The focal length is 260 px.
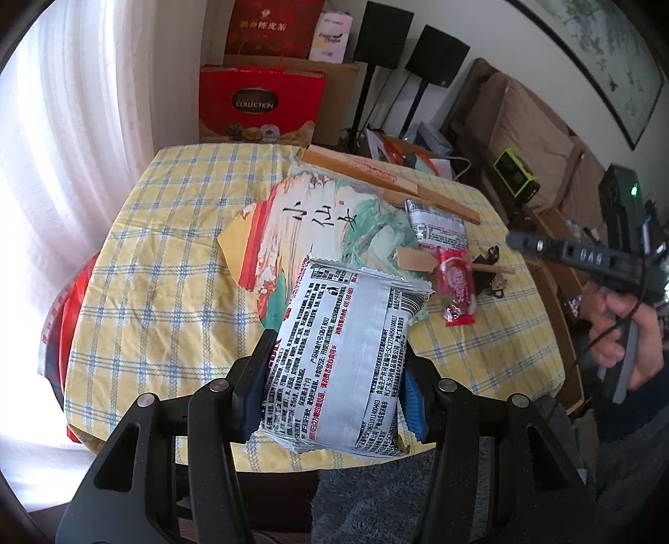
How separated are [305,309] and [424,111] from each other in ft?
4.045

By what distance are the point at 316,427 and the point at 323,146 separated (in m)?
0.785

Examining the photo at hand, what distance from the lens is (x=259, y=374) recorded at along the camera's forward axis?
0.086 metres

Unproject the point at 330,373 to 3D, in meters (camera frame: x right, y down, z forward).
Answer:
(-0.001, 0.039, 0.093)

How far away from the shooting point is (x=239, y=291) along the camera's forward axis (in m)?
0.212

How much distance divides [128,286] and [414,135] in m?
1.224

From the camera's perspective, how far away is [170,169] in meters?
0.289

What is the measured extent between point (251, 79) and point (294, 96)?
0.116 metres

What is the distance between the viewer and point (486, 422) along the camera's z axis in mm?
61

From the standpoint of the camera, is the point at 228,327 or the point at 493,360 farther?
the point at 493,360

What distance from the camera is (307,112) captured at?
562 mm

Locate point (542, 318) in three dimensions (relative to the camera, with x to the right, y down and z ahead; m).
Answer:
(0.318, 0.073, 0.290)

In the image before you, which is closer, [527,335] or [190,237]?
[190,237]

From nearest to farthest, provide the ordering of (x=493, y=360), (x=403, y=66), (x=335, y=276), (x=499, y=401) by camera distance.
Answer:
(x=499, y=401) < (x=335, y=276) < (x=493, y=360) < (x=403, y=66)

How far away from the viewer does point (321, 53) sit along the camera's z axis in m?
0.524

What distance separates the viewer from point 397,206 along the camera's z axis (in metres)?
0.336

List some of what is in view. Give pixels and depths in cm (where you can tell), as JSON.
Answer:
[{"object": "counter", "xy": [138, 301], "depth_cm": 18.3}, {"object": "small red packet", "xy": [458, 288], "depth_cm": 24.9}, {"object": "painted paper fan", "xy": [317, 221], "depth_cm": 25.7}, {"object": "closed wooden fan", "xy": [388, 179], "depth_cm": 35.1}, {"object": "white curtain", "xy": [75, 138]}, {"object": "silver snack packet", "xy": [346, 356], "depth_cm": 9.7}]

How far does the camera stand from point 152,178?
272 mm
